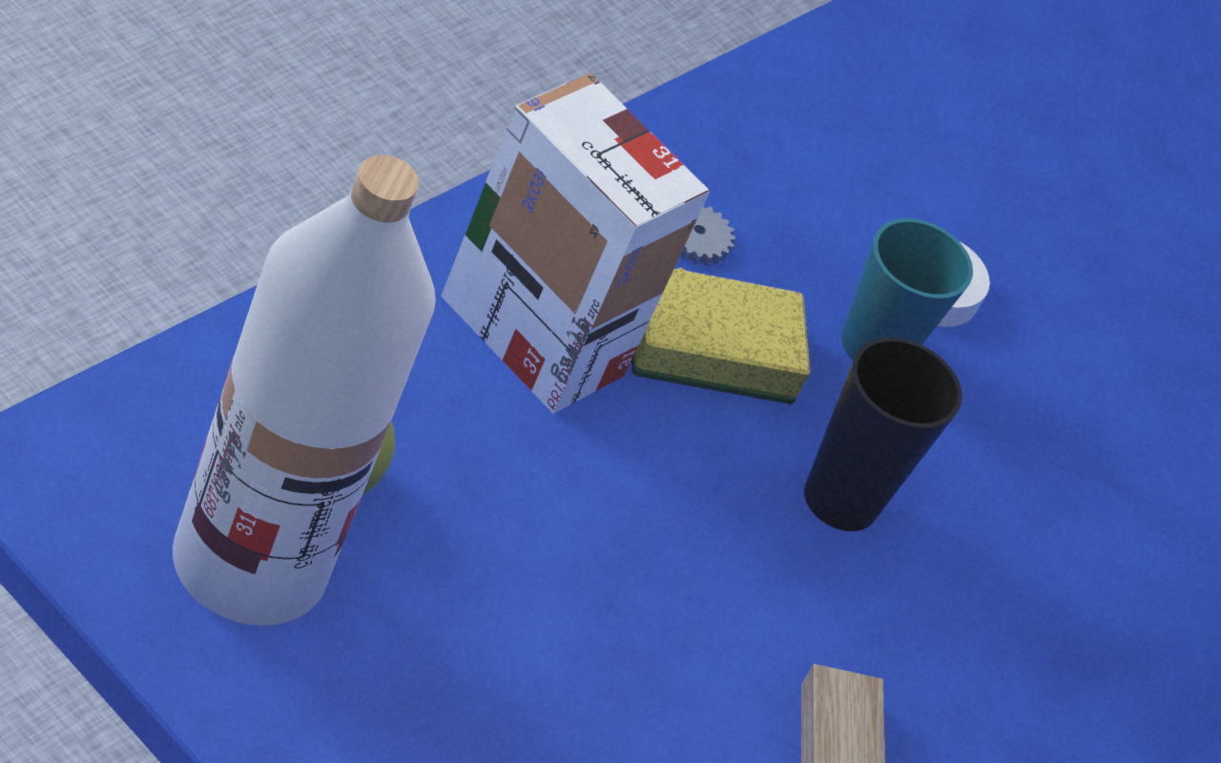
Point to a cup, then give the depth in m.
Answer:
[906,283], 2.066 m

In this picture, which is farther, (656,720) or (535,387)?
(535,387)

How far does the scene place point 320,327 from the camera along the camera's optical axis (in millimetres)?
1620

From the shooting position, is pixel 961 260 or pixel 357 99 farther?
pixel 357 99

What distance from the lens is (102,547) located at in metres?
1.79

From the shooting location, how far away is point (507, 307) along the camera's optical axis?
6.390 feet

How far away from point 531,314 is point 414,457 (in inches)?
4.39

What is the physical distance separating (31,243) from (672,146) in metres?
1.08

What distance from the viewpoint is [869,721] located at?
6.059 ft

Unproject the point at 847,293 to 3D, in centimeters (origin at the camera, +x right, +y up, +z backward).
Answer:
(15.1, 5.6, -210.0)

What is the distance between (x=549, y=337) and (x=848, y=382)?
0.582 ft

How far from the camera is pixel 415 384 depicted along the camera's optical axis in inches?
76.34

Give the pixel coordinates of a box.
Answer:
(572,241)

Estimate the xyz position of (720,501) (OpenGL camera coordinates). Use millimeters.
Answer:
(65, -71, -1951)

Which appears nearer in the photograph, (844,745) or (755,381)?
(844,745)

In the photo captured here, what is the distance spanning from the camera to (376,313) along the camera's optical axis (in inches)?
63.79

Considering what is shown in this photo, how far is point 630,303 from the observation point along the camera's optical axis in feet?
6.28

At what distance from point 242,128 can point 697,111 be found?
3.772ft

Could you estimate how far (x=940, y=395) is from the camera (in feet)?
6.32
